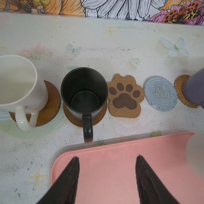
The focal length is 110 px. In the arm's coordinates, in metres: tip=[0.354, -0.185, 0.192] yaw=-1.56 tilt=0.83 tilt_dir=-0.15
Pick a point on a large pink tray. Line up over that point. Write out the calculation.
Large pink tray: at (108, 185)
Going straight down, the gripper lands at: (96, 150)
Gap right in the image ≈ 0.028 m
Gap up in the image ≈ -0.066 m
Image right, in the arm's axes = (cos(yaw), sin(yaw)) = (cos(-1.56), sin(-1.56)) = (0.011, -1.000)
Image up, in the arm's axes = (-sin(yaw), cos(yaw)) = (1.000, 0.011)
Move = gap right × image right + gap up × image up = 0.028 × (0.011, -1.000) + (-0.066) × (1.000, 0.011) = (-0.066, -0.029) m
New position = tip + move = (0.354, -0.185) + (-0.066, -0.029) = (0.288, -0.214) m
Length of the move = √((-0.066)² + (-0.029)²) = 0.072 m
Lined up already (within 0.02 m)? 0.072 ≥ 0.02, so no
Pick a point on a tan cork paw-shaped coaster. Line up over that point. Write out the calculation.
Tan cork paw-shaped coaster: at (124, 98)
Going straight down, the gripper lands at: (96, 150)
Gap right in the image ≈ 0.075 m
Gap up in the image ≈ 0.122 m
Image right, in the arm's axes = (cos(yaw), sin(yaw)) = (cos(-1.56), sin(-1.56)) = (0.011, -1.000)
Image up, in the arm's axes = (-sin(yaw), cos(yaw)) = (1.000, 0.011)
Move = gap right × image right + gap up × image up = 0.075 × (0.011, -1.000) + 0.122 × (1.000, 0.011) = (0.123, -0.074) m
New position = tip + move = (0.354, -0.185) + (0.123, -0.074) = (0.477, -0.259) m
Length of the move = √(0.123² + (-0.074)²) = 0.144 m
Lined up already (within 0.02 m)? 0.144 ≥ 0.02, so no
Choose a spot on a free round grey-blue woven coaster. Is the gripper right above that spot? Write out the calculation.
Free round grey-blue woven coaster: at (160, 93)
Going straight down, the gripper lands at: (96, 150)
Gap right in the image ≈ 0.187 m
Gap up in the image ≈ 0.142 m
Image right, in the arm's axes = (cos(yaw), sin(yaw)) = (cos(-1.56), sin(-1.56)) = (0.011, -1.000)
Image up, in the arm's axes = (-sin(yaw), cos(yaw)) = (1.000, 0.011)
Move = gap right × image right + gap up × image up = 0.187 × (0.011, -1.000) + 0.142 × (1.000, 0.011) = (0.144, -0.185) m
New position = tip + move = (0.354, -0.185) + (0.144, -0.185) = (0.498, -0.370) m
Length of the move = √(0.144² + (-0.185)²) = 0.234 m
Lined up (within 0.02 m)? 0.234 ≥ 0.02, so no
